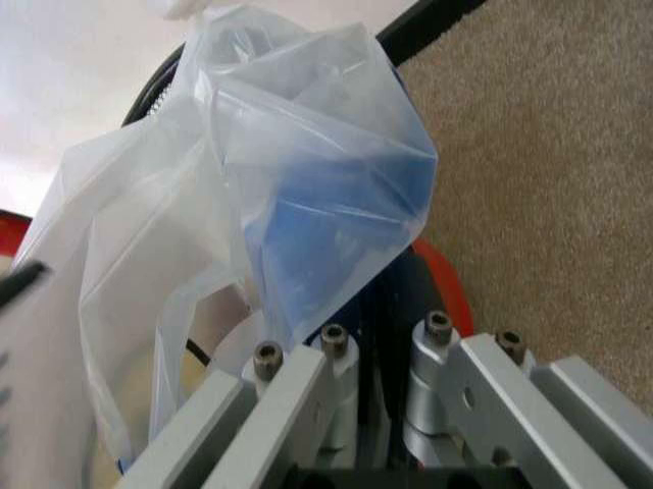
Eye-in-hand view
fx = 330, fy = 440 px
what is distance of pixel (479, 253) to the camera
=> 35.0cm
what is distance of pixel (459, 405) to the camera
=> 8.1cm
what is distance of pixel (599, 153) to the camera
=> 30.0cm
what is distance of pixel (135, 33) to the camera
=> 39.4cm
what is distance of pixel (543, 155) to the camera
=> 32.9cm
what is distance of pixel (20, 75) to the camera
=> 42.9cm
